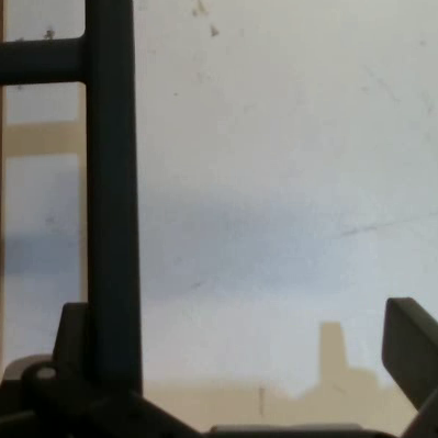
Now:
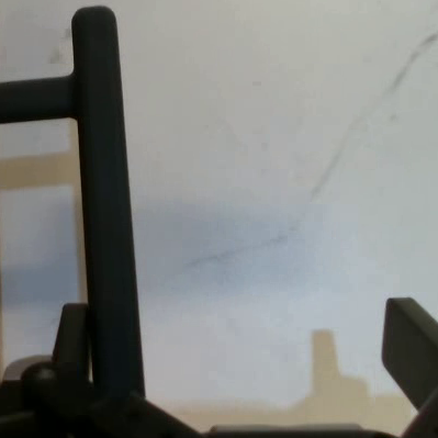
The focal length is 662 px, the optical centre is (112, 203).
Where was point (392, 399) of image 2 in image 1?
out of view
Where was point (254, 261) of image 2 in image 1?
[415, 232]
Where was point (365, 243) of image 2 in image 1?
out of view
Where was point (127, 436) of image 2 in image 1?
on the gripper
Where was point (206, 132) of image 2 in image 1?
[364, 93]
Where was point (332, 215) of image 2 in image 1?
out of view
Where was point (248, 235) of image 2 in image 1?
[409, 204]
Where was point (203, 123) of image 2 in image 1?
[361, 83]
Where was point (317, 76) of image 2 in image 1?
out of view
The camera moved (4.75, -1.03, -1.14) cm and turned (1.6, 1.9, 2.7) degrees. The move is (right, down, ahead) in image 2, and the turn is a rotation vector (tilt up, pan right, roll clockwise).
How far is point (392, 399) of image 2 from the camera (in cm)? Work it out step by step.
In image 1: out of view, so can't triangulate
Depth ≈ 24.2 cm
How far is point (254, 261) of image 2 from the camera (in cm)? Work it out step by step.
In image 1: (415, 232)
Lens distortion: small
Without the rotation = (415, 232) rotated by (-1.6, -1.9, -2.7) degrees = (391, 236)
Shift in x = 391 - 254 = 137 px
Pixels from centre = 391 - 112 = 279 px
Depth = (focal length · move right - pixels from centre · move ahead) / shift = (662 · 4.75 - 279 · (-1.14)) / 137 = (3144.5 - (-318.06)) / 137 = 3462.56 / 137 = 25.3 cm
